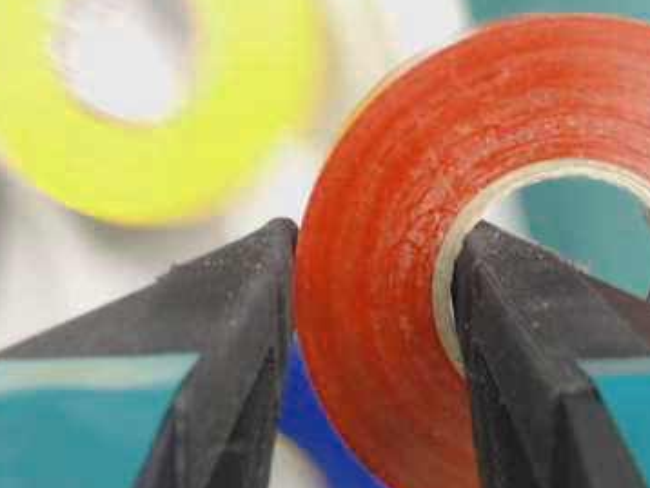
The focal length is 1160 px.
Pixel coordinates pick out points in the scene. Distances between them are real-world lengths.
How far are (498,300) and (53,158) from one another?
14.4 cm

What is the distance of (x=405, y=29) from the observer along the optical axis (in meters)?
0.21

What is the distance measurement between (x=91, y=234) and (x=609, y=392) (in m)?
0.19

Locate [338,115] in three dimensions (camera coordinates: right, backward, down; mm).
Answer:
(3, -247, -28)

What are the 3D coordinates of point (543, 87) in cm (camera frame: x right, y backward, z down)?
(2.6, -13.9, -1.9)

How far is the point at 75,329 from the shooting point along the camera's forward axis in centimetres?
11.7

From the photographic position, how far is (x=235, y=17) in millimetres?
231

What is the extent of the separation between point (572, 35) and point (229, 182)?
0.11 metres

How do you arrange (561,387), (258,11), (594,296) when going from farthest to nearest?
(258,11) → (594,296) → (561,387)

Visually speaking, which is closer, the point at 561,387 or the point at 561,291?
the point at 561,387

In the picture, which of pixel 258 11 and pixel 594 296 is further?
pixel 258 11

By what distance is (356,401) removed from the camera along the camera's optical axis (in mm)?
148

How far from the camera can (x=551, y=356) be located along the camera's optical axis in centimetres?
9.8

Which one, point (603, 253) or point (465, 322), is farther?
point (603, 253)

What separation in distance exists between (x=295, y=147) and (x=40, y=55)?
57 mm

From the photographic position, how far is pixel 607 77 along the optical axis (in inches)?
5.41

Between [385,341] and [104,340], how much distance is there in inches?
1.76

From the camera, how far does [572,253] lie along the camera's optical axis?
0.24 m

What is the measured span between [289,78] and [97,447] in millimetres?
155

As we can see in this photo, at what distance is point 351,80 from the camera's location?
0.25m

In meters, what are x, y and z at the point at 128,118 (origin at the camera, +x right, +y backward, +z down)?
(-0.041, -0.240, -0.026)

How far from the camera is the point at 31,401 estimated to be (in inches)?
3.50

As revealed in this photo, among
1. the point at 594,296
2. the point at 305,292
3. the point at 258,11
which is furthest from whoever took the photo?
the point at 258,11
